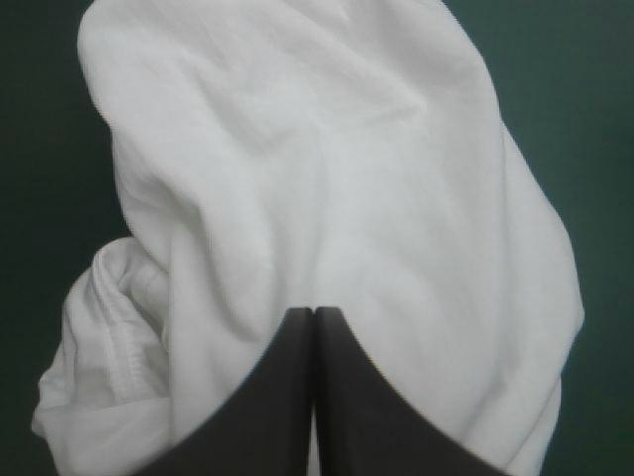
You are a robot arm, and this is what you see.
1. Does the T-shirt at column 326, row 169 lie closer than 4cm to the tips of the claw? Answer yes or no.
No.
